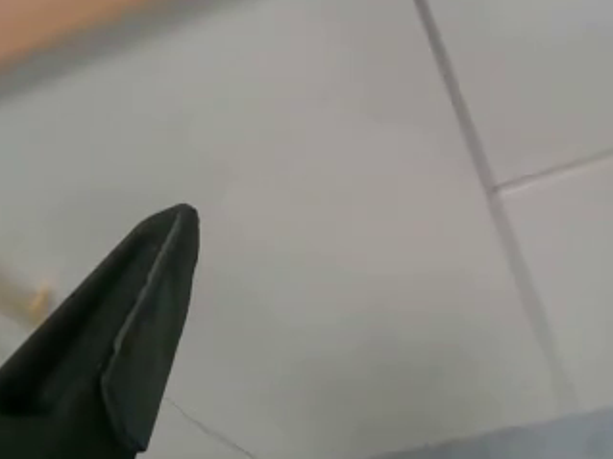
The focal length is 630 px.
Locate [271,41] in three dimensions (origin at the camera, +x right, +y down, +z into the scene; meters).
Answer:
(-0.016, -0.095, 0.326)

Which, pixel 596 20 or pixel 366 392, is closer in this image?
pixel 596 20

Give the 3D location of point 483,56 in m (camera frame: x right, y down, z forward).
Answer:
(0.094, -0.092, 0.326)

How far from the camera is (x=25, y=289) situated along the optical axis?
1.610 ft

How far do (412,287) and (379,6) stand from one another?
23.2 cm

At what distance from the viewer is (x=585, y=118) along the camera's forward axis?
354mm

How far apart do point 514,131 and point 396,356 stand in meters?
0.259

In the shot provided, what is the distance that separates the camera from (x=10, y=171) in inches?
15.81

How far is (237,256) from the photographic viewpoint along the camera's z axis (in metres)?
0.455

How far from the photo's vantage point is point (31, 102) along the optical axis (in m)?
0.363

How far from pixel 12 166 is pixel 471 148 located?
0.272 meters

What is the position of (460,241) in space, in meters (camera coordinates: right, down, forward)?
(0.109, 0.008, 0.434)

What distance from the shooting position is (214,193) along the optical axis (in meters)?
0.409

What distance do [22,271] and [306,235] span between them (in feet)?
0.671

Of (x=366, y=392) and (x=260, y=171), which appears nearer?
(x=260, y=171)

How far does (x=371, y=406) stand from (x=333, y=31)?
0.416m

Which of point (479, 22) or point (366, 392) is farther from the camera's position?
point (366, 392)

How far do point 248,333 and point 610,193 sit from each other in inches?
11.90

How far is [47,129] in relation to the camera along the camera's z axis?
1.233 ft

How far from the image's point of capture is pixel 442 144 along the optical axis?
37.1cm

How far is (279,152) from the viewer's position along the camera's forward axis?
38.2 cm
